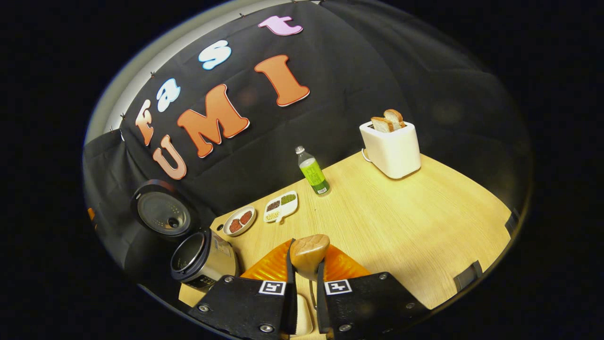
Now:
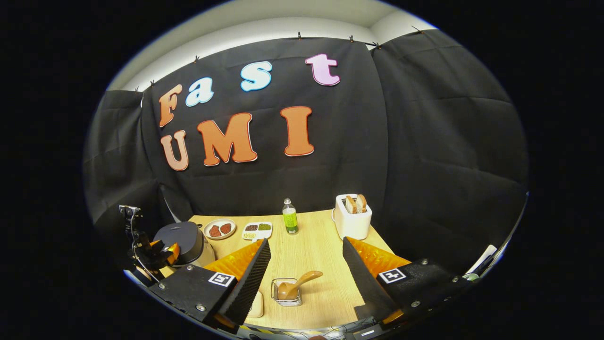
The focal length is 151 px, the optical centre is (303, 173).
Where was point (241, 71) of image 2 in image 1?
[198, 57]
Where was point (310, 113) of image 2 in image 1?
[287, 59]
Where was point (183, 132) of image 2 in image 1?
[167, 136]
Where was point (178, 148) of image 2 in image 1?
[170, 155]
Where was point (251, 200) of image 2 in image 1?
[264, 175]
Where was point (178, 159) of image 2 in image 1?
[175, 167]
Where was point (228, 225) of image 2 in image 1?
[248, 214]
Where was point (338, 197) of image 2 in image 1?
[361, 127]
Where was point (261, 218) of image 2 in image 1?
[283, 190]
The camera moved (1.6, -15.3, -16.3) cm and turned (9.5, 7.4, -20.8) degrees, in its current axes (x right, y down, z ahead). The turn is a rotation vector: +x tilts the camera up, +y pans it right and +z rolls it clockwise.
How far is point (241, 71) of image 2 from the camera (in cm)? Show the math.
In image 1: (198, 57)
Lens distortion: too large to triangulate
Depth by eye ≈ 66.9 cm
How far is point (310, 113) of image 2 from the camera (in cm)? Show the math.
In image 1: (287, 59)
Lens distortion: too large to triangulate
Depth by eye ≈ 78.2 cm
